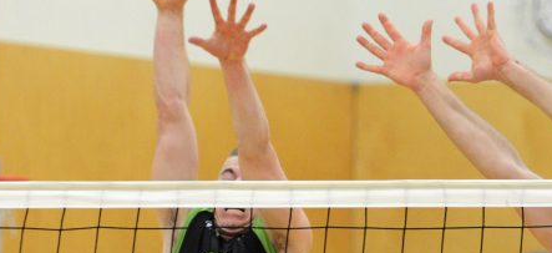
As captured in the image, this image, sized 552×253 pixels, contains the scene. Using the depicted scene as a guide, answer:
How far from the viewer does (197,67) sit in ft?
80.7

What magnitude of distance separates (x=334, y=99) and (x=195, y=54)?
7.97ft

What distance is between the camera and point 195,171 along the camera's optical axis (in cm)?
1206

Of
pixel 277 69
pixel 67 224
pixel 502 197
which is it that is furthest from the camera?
pixel 277 69

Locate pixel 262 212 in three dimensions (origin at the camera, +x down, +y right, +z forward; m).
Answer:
(0.31, -0.05, 11.23)

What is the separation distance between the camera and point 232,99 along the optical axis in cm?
1121

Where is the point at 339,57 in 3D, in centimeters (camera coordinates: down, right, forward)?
(-59, 54, 2674)

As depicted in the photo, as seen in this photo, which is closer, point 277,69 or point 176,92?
point 176,92

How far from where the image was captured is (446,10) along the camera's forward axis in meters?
25.6

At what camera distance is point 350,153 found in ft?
88.2

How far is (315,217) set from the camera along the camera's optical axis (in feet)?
82.1

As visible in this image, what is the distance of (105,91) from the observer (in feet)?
77.4

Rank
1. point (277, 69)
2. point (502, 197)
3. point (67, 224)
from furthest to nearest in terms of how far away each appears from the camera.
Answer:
1. point (277, 69)
2. point (67, 224)
3. point (502, 197)

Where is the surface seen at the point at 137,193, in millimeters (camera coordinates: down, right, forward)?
(232, -478, 10778)

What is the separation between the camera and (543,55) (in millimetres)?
24564

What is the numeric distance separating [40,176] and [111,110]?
1148 mm

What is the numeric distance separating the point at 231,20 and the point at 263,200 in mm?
1074

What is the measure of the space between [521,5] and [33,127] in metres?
4.38

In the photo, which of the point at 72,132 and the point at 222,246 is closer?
the point at 222,246

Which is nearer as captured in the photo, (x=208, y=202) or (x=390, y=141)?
(x=208, y=202)

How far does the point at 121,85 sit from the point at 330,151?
3.28m

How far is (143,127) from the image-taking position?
24.1 meters

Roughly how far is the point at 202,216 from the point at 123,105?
1268 cm
